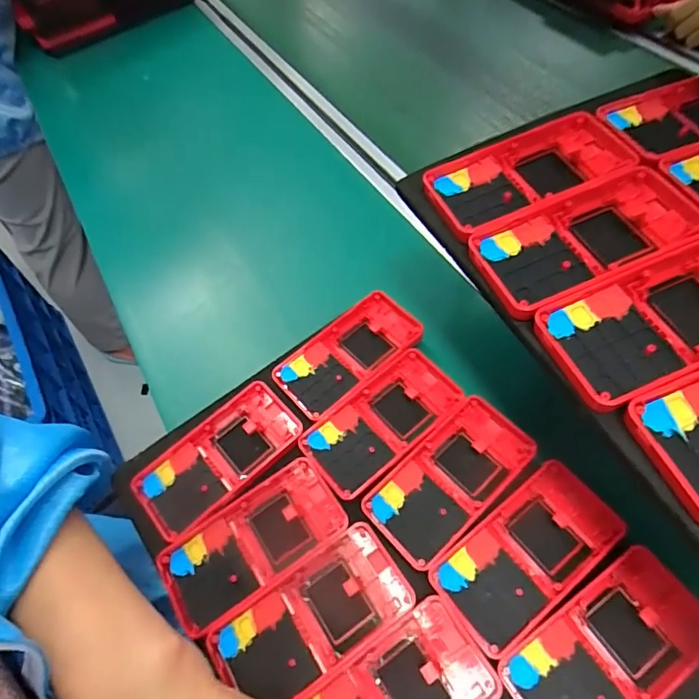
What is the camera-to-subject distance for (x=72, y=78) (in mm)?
800

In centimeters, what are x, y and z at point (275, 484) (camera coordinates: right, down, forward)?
(-5.4, 9.8, 35.5)

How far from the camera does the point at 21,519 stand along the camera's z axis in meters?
0.283

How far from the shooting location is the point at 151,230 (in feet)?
3.357

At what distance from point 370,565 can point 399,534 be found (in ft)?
0.090

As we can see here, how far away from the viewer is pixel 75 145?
35.20 inches

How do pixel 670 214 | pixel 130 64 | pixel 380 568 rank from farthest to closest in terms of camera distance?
pixel 130 64
pixel 380 568
pixel 670 214

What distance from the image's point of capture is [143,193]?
37.24 inches

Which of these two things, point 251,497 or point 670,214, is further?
point 251,497

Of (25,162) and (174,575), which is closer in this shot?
(174,575)

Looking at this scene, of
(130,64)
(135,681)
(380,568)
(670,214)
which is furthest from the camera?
(130,64)

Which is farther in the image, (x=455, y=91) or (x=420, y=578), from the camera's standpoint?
(x=455, y=91)

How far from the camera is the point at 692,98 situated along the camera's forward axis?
354 millimetres

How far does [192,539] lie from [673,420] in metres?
0.297

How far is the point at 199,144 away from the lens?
2.632 feet

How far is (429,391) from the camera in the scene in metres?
0.389

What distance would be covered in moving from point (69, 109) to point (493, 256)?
866 millimetres

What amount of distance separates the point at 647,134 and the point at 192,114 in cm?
62.9

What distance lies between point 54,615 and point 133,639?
0.149 feet

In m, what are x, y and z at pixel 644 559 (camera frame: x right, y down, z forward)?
(0.186, 0.132, 0.308)

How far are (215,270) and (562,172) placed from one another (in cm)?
87.1

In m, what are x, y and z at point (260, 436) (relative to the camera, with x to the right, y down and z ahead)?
(-0.069, 0.068, 0.383)

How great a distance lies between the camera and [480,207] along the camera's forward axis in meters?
0.317
